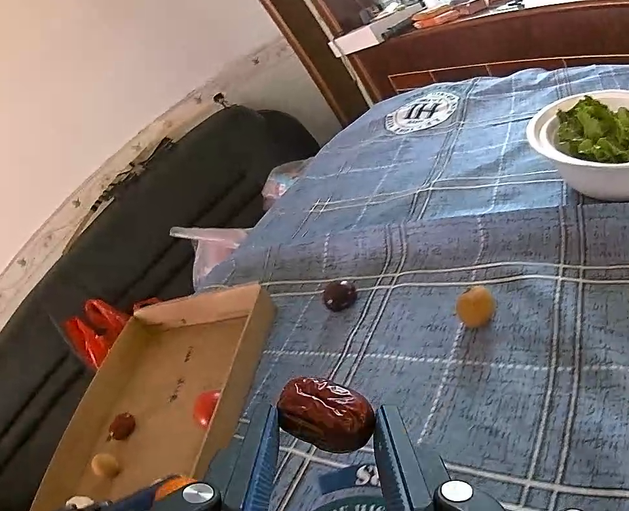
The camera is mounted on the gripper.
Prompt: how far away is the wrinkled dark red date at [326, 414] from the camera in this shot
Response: 11.3cm

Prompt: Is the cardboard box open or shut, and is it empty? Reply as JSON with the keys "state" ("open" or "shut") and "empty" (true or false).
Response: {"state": "open", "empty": false}

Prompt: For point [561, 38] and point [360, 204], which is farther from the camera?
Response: Point [561, 38]

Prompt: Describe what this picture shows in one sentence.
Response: A two-fingered gripper holds a wrinkled dark red fruit over a blue plaid cloth, with an open cardboard box of small items on the left, two small round objects on the cloth, and a white bowl of leafy greens on the right.

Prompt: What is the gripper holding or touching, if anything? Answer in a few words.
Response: A wrinkled, dark red date

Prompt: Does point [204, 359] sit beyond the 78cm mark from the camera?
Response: No

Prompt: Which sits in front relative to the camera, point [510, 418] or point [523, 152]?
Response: Point [510, 418]

